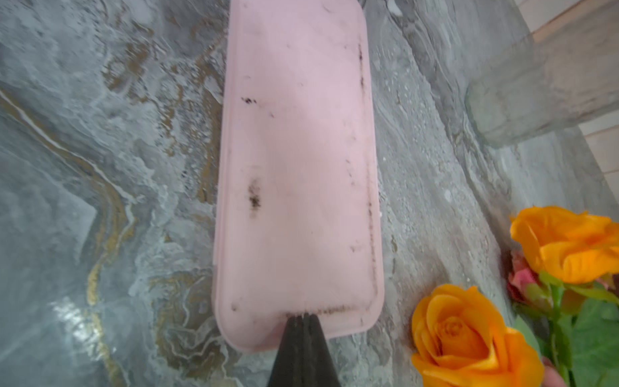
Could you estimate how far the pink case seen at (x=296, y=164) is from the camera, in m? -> about 0.112 metres
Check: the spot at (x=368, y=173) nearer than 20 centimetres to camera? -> yep
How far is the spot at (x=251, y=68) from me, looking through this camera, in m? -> about 0.111 metres
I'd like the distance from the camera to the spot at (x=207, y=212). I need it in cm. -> about 11.3 centimetres
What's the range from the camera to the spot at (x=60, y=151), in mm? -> about 91 millimetres
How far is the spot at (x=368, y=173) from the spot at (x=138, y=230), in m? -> about 0.119 metres
